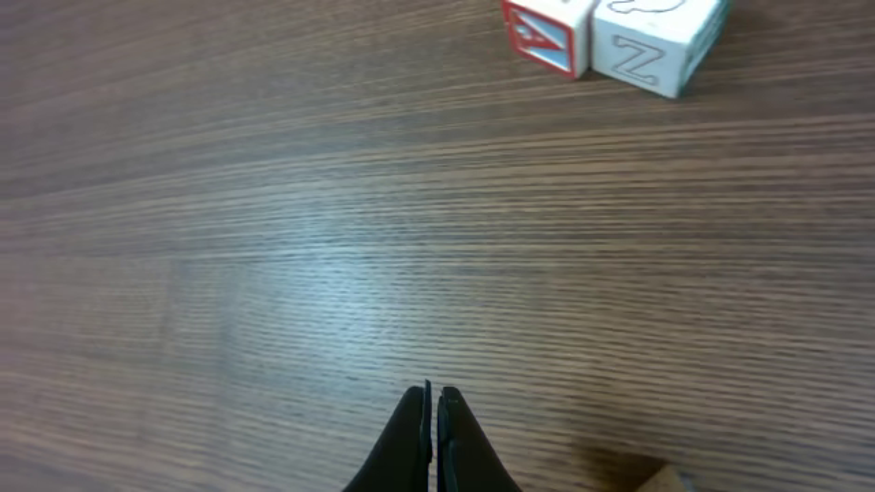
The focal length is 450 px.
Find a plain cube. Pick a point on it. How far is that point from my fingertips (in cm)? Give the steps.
Where the fingertips would meet: pixel (432, 407), depth ≈ 9.5 cm
Plain cube: pixel (654, 34), depth ≈ 12.8 cm
Forward = object depth - fingertip depth = 12.8 - 9.5 = 3.3 cm
Right of the fingertips ≈ 6.4 cm
Down from the fingertips ≈ -9.6 cm
Distance = √(forward² + right² + down²) = √(3.3² + 6.4² + (-9.6)²) = 12.0 cm
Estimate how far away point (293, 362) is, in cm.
17.6
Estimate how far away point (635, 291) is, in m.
0.14
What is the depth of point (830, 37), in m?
0.14
